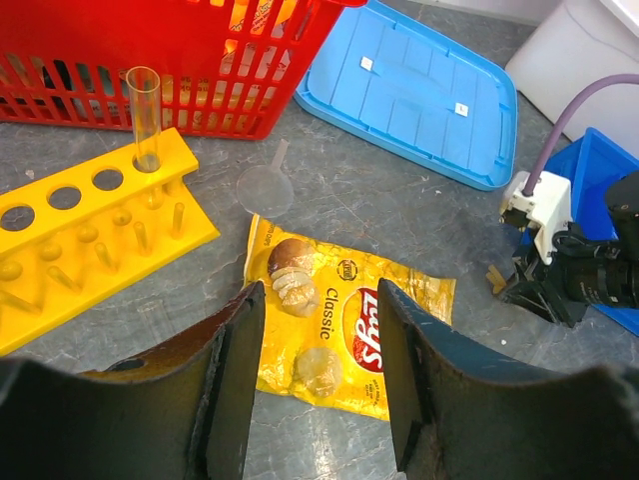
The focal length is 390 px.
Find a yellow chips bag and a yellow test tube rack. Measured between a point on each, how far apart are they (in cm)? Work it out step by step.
Yellow chips bag: pixel (320, 359), depth: about 36.6 cm
Yellow test tube rack: pixel (78, 254), depth: about 34.1 cm
Offset in the image plane: about 23.5 cm
Depth offset = 36.6 - 34.1 = 2.5 cm
Straight-line distance = sqrt(offset in the image plane^2 + depth offset^2) = sqrt(23.5^2 + 2.5^2) = 23.6 cm
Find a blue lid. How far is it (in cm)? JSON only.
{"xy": [386, 79], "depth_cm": 54.7}
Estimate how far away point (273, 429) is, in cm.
35.7
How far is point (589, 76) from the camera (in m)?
0.563
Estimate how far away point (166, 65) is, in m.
0.310
